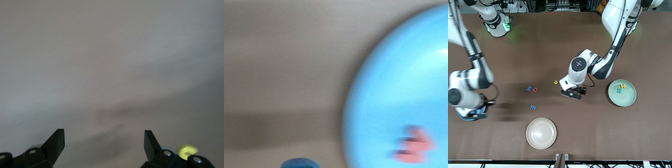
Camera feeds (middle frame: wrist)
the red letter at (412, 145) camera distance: 25.7 centimetres
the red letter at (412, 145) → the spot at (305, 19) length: 14.2 centimetres
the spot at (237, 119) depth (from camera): 24.1 centimetres
